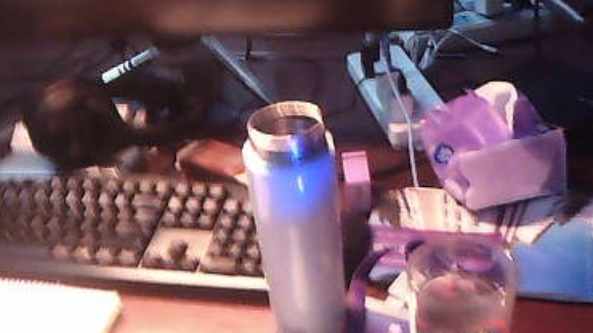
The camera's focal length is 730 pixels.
1. Does the left half of the photo contain more or less of the keyboard @ column 87, row 226 than the right half?
more
2. Suppose a fan blew on the tissue box @ column 492, row 151 from the side that faces the centre of the picture. Which way would it get pushed, left or right?
right
3. To centre the cup by trimming the frame, which side should I trim, left or right?
left
4. Would someone who claims the tissue box @ column 492, row 151 lies left of the image centre be mistaken?
yes
